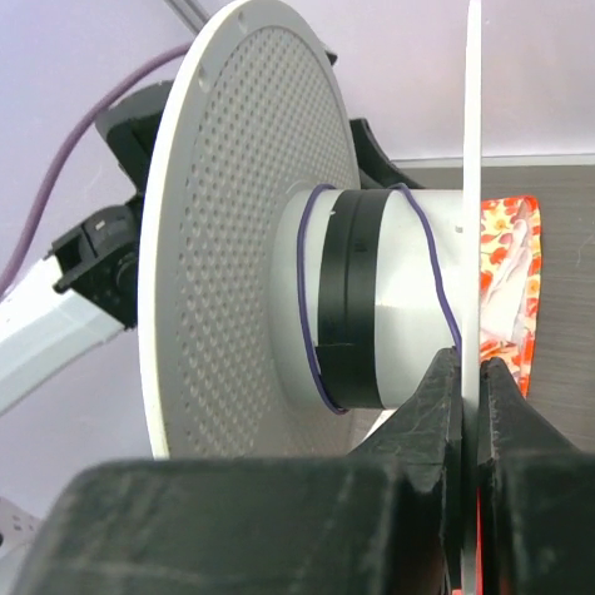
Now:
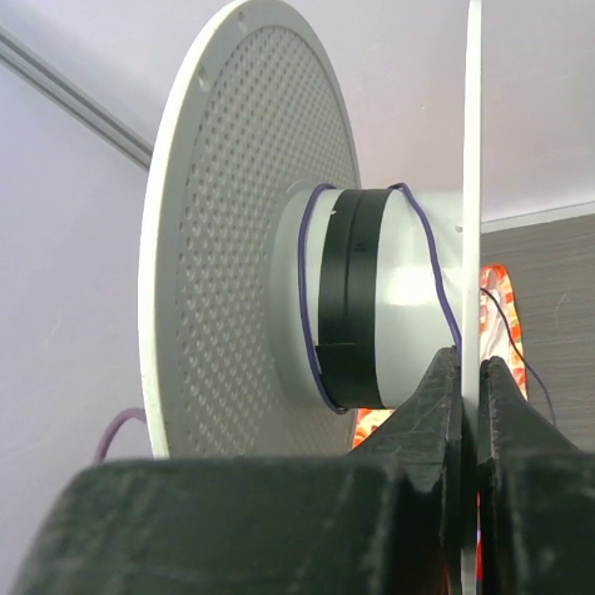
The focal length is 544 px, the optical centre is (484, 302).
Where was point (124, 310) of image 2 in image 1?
hidden
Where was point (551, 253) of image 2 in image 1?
[585, 195]
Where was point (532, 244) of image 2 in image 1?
[568, 183]
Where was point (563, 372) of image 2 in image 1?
[575, 309]
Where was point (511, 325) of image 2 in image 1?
[533, 256]
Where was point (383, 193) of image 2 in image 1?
moved
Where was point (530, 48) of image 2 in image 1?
out of view
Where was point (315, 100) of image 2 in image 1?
moved
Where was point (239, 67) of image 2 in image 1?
moved
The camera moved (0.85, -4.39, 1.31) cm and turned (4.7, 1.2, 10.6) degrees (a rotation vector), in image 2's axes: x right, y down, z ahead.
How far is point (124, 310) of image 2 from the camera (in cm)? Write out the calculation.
In image 1: hidden, so can't triangulate
Estimated depth ≈ 83.7 cm
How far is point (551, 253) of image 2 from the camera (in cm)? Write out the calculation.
In image 1: (585, 195)
Lens distortion: small
Without the rotation = (585, 195) rotated by (-4.7, -1.2, -10.6) degrees = (555, 225)
Shift in y = 225 − 253 = -28 px
Pixels from centre = 225 − 302 = -77 px
Depth = (focal length × move down − pixels from centre × move ahead) ÷ shift = (544 × (-4.39) − (-77) × 1.31) ÷ (-28) = (-2388.16 − (-100.87)) ÷ (-28) = -2287.29 ÷ (-28) = 81.7 cm
